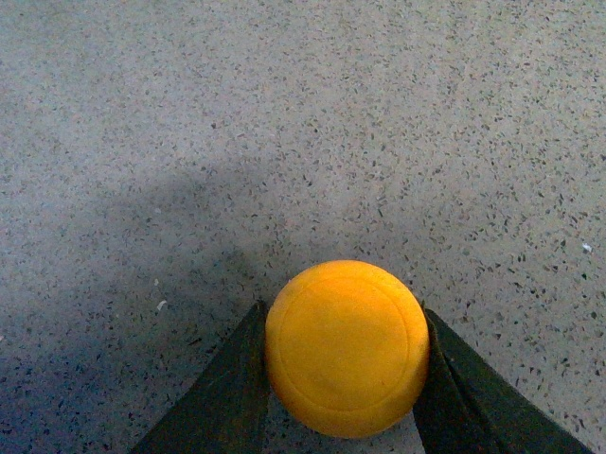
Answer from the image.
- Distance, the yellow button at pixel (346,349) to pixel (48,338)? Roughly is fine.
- 0.14 m
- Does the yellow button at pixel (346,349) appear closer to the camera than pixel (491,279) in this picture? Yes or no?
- yes
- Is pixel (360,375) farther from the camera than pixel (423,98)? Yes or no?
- no
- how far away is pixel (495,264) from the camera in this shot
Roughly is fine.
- 0.15 m
